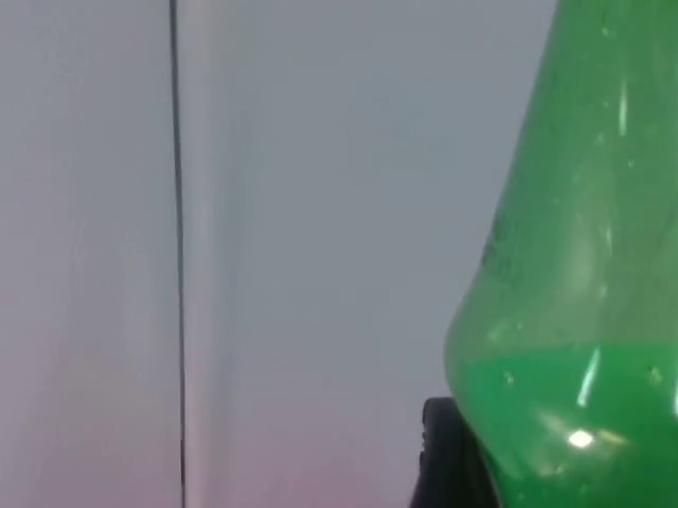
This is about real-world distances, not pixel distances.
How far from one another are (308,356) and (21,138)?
0.224 meters

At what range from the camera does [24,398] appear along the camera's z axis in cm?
39.9

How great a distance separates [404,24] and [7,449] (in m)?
0.351

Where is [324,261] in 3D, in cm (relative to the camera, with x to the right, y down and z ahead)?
(-1.1, -0.2, 40.1)

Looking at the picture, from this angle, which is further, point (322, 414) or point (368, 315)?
point (322, 414)

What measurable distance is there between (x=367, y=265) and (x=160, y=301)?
0.432ft

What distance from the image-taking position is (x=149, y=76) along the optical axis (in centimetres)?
34.6

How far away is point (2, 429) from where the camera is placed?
15.54 inches

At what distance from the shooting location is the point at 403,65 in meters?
0.332

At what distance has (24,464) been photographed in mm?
427

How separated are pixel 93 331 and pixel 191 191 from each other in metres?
0.104

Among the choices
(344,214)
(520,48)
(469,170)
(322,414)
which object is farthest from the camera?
(322,414)

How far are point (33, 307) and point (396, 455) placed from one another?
1.027 ft

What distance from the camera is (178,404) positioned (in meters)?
0.458

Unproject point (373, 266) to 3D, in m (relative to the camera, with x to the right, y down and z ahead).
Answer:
(0.019, 0.000, 0.401)

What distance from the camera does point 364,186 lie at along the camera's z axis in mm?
371

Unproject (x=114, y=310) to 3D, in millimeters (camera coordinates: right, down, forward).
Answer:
(-138, 27, 395)

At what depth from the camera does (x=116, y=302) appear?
0.393 m

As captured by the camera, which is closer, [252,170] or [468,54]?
[468,54]

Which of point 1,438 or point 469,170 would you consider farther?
point 1,438

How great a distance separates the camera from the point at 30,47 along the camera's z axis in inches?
12.41

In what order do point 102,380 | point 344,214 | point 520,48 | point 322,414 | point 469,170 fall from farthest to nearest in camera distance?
point 322,414
point 102,380
point 344,214
point 469,170
point 520,48

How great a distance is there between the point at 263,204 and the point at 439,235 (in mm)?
106
